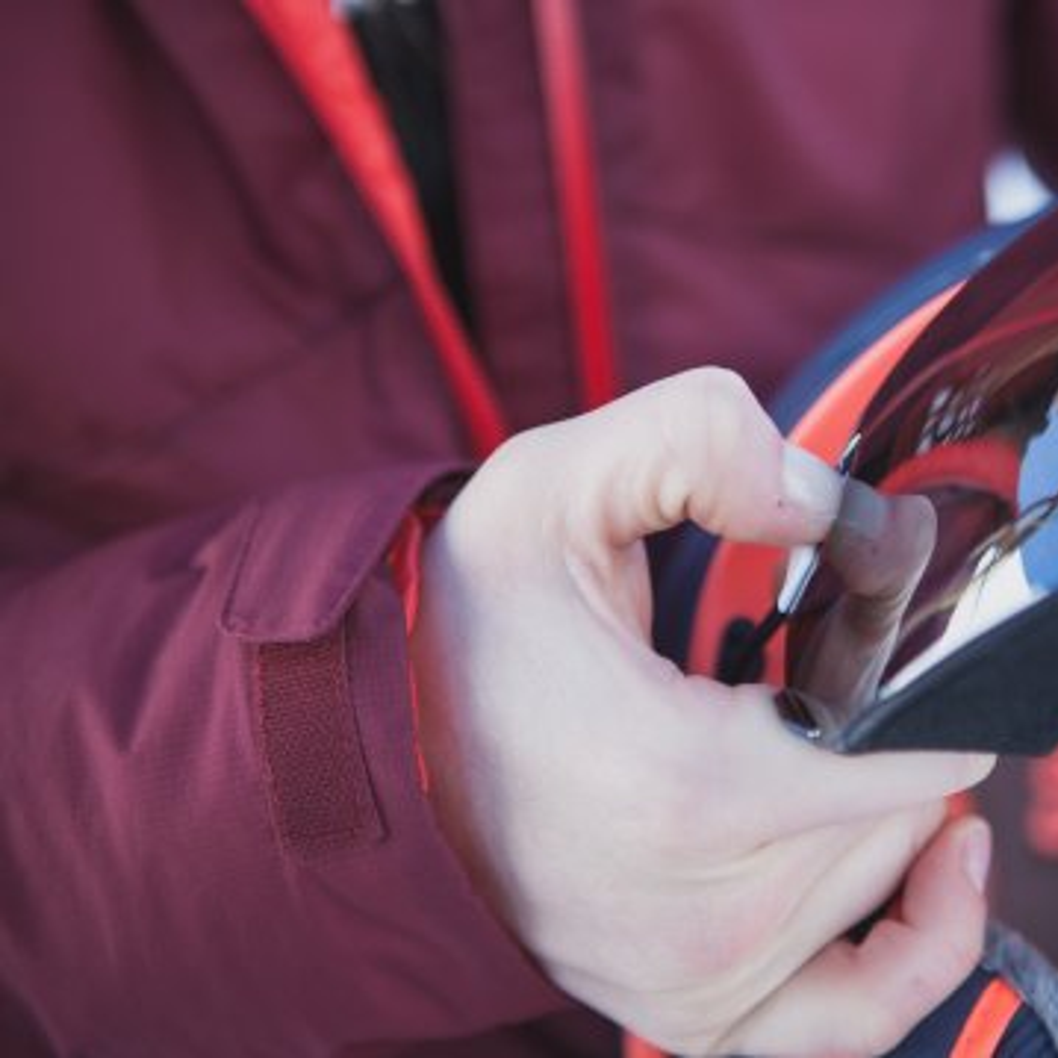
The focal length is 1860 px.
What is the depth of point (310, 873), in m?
0.41
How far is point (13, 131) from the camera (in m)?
0.49
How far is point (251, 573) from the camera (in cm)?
42.4
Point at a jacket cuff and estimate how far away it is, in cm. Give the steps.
Position in the image: (363, 755)
Endpoints: (293, 490), (440, 1027)
Size in pixels = √((440 - 293)² + (1027 - 490)²) = 557 px
Real size ≈ 12.1 cm
Distance from the camera = focal length × real size / size in pixels = 1860 × 12.1 / 557 = 40.4 cm
